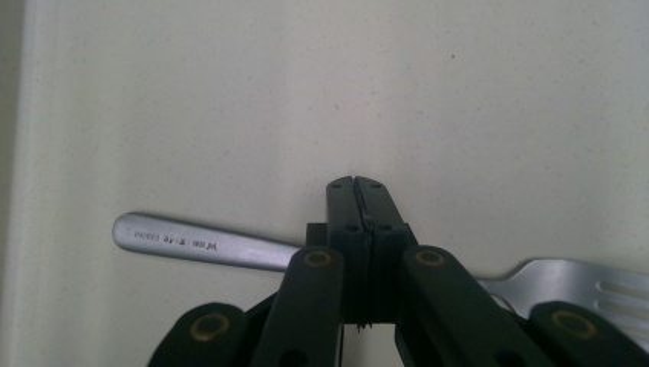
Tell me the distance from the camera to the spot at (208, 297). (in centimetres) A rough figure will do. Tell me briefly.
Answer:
Estimated at 10 cm.
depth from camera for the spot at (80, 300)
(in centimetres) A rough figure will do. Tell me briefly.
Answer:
Somewhere near 12 cm.
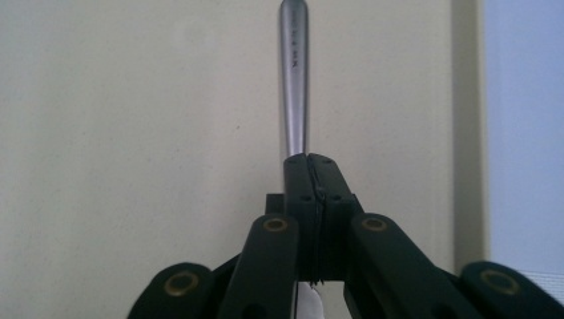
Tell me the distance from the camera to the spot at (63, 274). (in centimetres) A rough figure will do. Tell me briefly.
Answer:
Estimated at 12 cm.
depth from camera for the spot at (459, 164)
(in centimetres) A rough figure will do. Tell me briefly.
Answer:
Somewhere near 13 cm.
